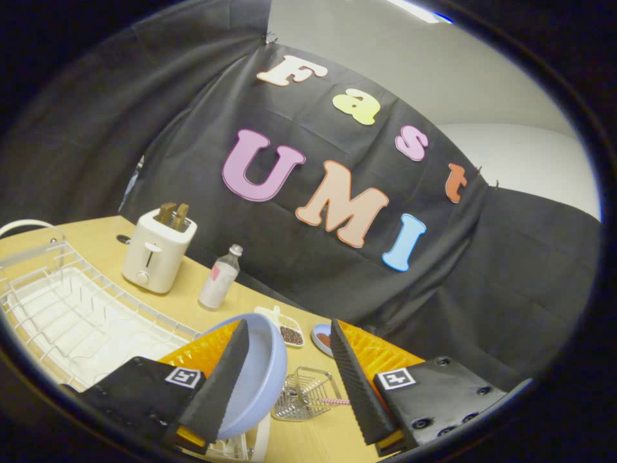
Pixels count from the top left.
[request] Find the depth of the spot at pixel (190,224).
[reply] The depth is 0.545 m.
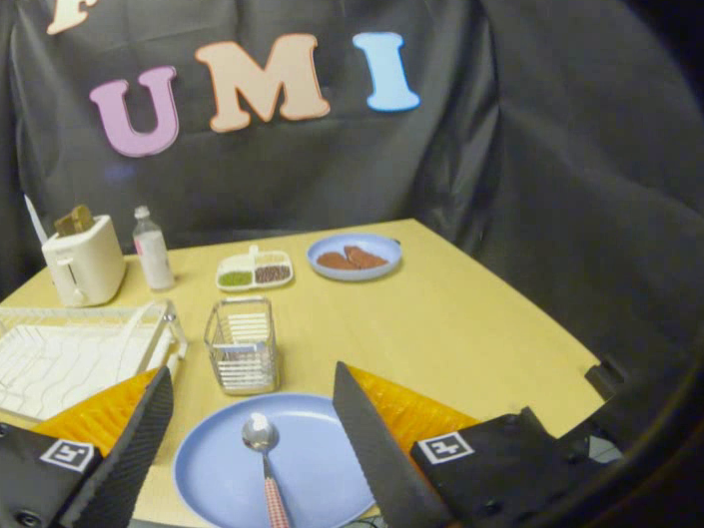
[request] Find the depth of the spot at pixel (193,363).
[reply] The depth is 0.426 m.
